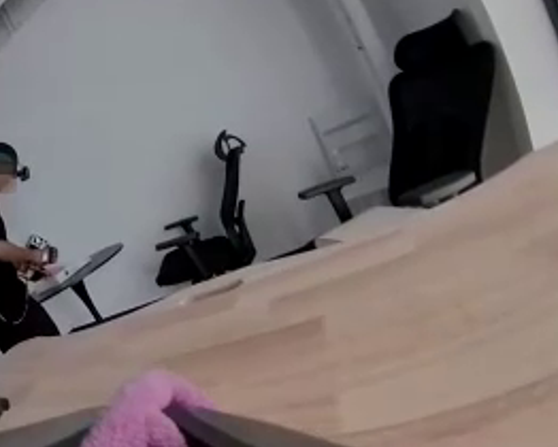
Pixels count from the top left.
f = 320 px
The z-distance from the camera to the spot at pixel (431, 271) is 1.2 feet.
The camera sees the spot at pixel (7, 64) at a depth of 5.8 feet.
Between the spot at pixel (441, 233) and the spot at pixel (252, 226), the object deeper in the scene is the spot at pixel (252, 226).
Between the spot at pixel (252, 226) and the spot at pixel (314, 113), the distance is 2.7 feet.
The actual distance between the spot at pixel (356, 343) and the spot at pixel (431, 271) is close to 0.4 feet.
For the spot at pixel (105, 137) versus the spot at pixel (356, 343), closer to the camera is the spot at pixel (356, 343).
